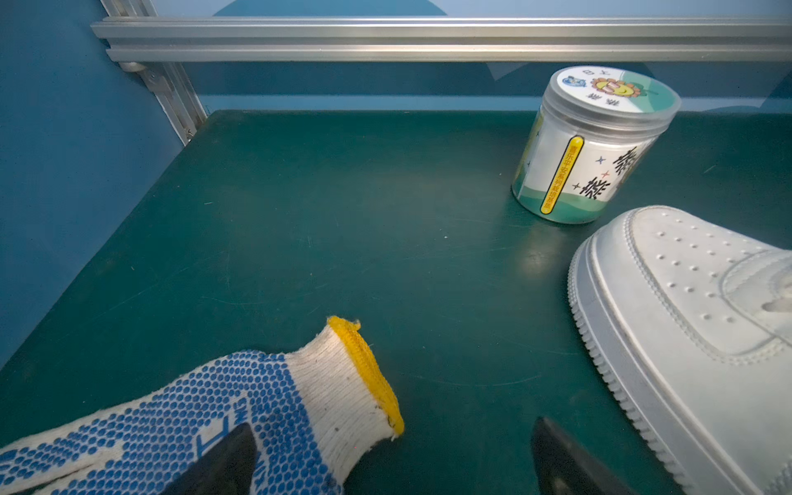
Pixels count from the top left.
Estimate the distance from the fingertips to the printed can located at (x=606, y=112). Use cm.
21.1 cm
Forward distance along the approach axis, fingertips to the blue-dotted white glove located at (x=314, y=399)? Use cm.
4.2 cm
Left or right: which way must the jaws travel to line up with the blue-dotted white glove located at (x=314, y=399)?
Left
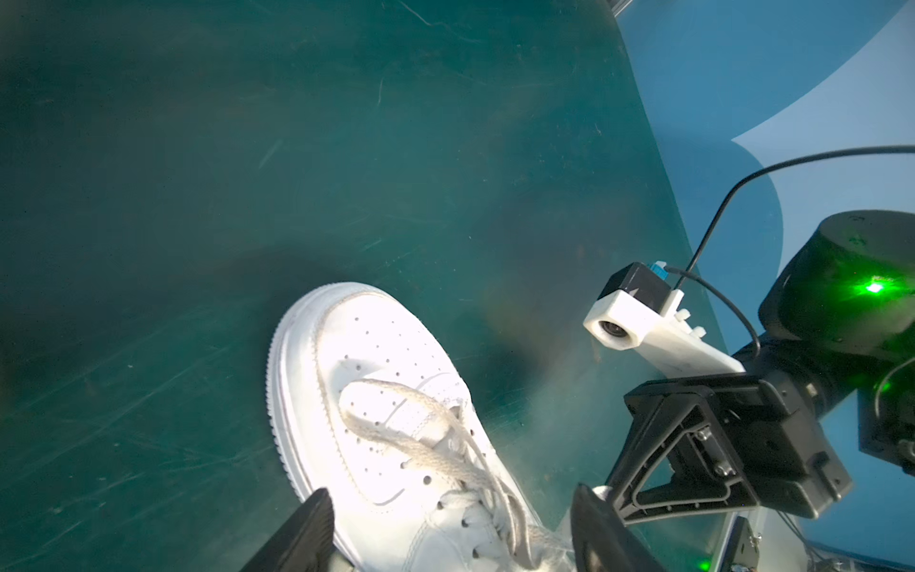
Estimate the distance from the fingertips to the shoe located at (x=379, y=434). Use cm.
6.9 cm
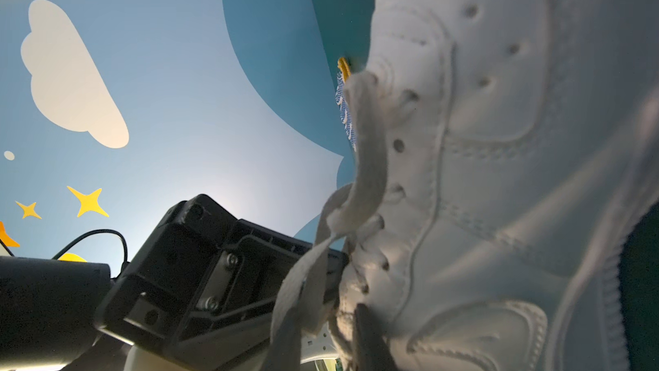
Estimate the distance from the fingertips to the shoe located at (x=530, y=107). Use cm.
8.4 cm
